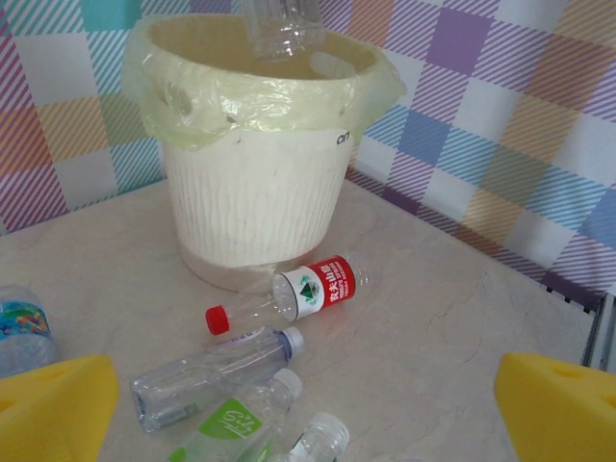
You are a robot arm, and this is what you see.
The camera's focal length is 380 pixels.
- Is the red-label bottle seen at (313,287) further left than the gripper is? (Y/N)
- N.
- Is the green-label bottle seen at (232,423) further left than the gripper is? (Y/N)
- Y.
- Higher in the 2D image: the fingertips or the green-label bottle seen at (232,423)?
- In the 2D image, the fingertips appear higher than the green-label bottle seen at (232,423).
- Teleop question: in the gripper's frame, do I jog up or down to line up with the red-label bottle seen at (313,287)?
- In the gripper's own frame, the vertical direction toward the red-label bottle seen at (313,287) is down.
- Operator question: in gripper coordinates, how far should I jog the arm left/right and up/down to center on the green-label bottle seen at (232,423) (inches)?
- It's 2.4 in to the left and 8.8 in down.
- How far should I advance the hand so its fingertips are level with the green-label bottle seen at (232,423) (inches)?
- 6.1 in or so.
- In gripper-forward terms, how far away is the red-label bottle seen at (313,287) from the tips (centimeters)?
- 32.6 cm more.
